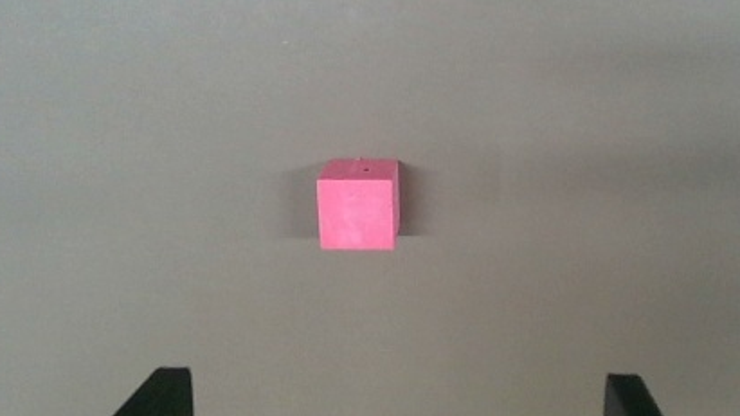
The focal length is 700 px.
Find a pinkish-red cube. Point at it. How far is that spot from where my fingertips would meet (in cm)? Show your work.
Where the fingertips would meet: pixel (399, 413), depth ≈ 16.4 cm
Pinkish-red cube: pixel (355, 188), depth ≈ 55.0 cm
Forward = object depth - fingertip depth = 55.0 - 16.4 = 38.6 cm
Right of the fingertips ≈ -5.9 cm
Down from the fingertips ≈ -3.2 cm
Total distance = √(forward² + right² + down²) = √(38.6² + (-5.9)² + (-3.2)²) = 39.2 cm
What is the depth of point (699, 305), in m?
0.633
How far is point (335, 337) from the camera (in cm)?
64.5
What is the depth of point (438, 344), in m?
0.646
